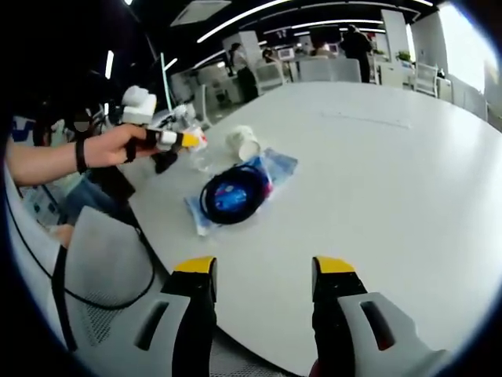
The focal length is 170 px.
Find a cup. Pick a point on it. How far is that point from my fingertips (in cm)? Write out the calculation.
Where the fingertips would meet: pixel (272, 251), depth ~ 12.8 cm
Cup: pixel (243, 143), depth ~ 35.3 cm
Forward = object depth - fingertip depth = 35.3 - 12.8 = 22.5 cm
Right of the fingertips ~ -4.4 cm
Down from the fingertips ~ -14.3 cm
Straight-line distance = sqrt(forward**2 + right**2 + down**2) = sqrt(22.5**2 + (-4.4)**2 + (-14.3)**2) = 27.0 cm
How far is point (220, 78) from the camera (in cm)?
379.0
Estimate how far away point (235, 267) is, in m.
0.204
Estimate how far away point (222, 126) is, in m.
0.650
